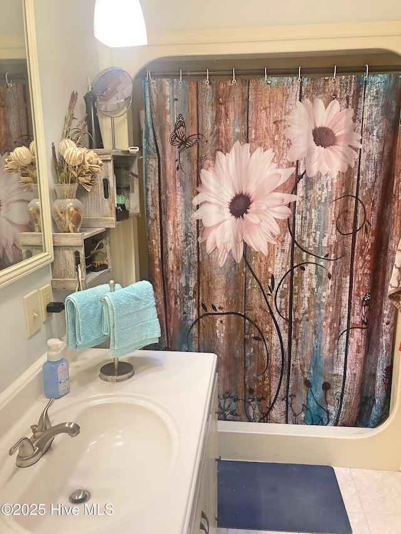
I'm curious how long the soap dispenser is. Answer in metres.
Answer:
0.15
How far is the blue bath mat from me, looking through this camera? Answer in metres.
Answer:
2.00
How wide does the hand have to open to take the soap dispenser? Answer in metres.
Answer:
0.06
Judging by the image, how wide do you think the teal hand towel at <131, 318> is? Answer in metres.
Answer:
0.16
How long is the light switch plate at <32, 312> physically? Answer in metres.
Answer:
0.12
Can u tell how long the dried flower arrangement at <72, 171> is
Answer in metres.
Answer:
0.39
